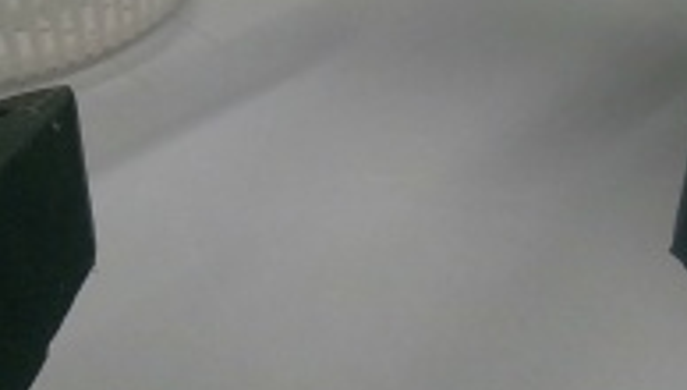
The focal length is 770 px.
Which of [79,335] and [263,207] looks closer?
[79,335]

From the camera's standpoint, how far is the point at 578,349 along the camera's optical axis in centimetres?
18.6

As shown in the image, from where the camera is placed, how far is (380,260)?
0.660 ft

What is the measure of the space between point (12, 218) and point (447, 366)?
119mm

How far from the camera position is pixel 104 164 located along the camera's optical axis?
0.717 ft

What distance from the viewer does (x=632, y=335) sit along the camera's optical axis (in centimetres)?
19.0

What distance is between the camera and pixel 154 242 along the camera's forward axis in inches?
7.88

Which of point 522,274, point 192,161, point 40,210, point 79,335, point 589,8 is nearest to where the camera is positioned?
point 40,210

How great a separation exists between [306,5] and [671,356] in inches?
6.84

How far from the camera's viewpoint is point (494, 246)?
20.8 centimetres

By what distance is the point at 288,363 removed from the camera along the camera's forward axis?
0.583ft

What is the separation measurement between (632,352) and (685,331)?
1.7 centimetres

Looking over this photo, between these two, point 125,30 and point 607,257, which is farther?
point 125,30

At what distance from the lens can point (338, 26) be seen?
276 millimetres

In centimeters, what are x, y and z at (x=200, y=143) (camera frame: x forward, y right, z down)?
(22.8, -4.2, -1.5)

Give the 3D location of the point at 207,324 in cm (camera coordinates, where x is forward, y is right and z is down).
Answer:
(18.4, -3.2, 3.1)

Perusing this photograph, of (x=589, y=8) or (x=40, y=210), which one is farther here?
(x=589, y=8)

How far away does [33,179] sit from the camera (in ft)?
0.296

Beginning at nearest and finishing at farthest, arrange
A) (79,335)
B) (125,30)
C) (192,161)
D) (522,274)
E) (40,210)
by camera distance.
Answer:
(40,210) < (79,335) < (522,274) < (192,161) < (125,30)

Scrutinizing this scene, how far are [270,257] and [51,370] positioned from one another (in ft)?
0.193

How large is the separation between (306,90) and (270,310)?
0.284ft

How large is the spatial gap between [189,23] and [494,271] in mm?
141

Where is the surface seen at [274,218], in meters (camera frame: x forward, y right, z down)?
(0.209, -0.019, 0.006)
